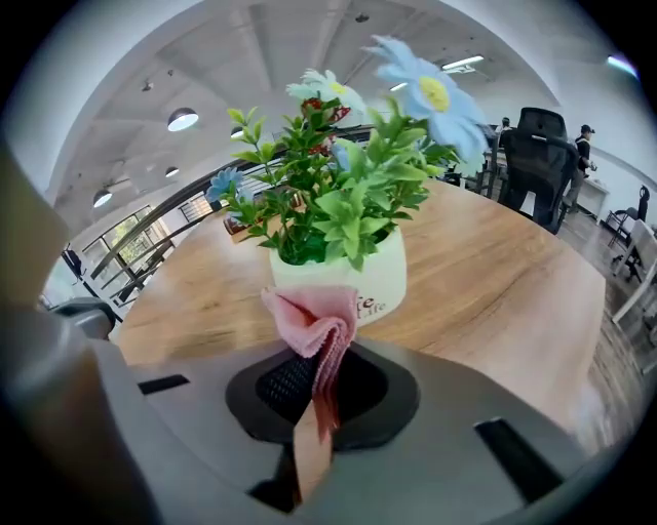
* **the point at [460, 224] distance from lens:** 0.22 m
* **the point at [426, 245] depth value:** 0.20 m
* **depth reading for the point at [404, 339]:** 0.11 m
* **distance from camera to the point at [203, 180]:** 0.69 m
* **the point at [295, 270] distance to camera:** 0.11 m
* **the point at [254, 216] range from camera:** 0.11 m
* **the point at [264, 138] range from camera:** 4.38 m
